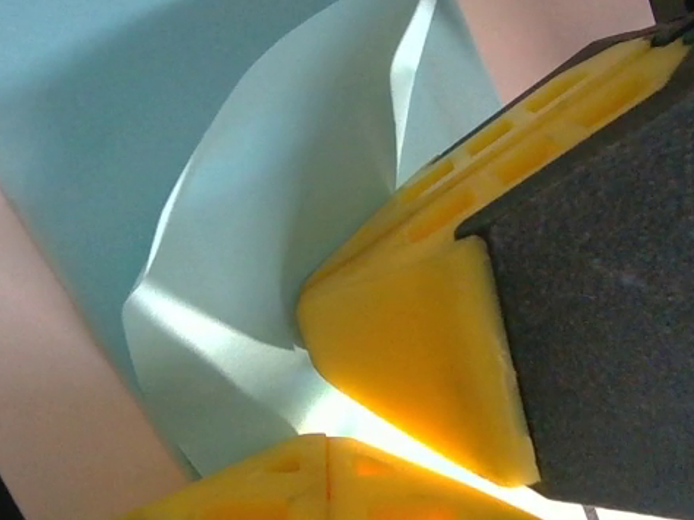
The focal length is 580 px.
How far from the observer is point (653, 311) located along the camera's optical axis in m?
0.063

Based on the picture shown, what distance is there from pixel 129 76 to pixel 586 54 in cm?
7.5

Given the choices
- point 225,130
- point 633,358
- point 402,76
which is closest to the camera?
point 633,358

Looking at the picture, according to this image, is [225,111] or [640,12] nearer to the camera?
[225,111]

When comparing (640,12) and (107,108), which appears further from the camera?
(640,12)

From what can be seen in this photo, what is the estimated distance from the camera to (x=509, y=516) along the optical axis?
0.225ft

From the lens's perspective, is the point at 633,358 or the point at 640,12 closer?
the point at 633,358

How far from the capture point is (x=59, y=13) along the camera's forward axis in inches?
3.04

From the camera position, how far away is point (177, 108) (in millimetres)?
86

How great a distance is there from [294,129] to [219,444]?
53mm

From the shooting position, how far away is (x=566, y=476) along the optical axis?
0.234 feet

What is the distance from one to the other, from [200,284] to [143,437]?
0.077ft

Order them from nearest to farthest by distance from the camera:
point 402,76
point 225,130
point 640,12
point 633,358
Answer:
point 633,358, point 225,130, point 402,76, point 640,12

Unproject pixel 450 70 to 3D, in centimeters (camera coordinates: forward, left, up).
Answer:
(12.3, -2.2, 4.0)

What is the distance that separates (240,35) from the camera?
9.4 centimetres

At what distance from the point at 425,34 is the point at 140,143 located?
0.213ft

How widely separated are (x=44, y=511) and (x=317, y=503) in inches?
1.42

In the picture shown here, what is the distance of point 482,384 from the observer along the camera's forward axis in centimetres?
7.0

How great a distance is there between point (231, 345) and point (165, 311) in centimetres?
1.2

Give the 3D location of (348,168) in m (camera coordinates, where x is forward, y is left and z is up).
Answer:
(0.105, 0.000, 0.017)

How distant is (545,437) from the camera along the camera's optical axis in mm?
70

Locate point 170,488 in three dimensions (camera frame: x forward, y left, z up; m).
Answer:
(0.082, 0.026, -0.033)

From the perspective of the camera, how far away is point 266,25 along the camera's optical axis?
9.7 cm
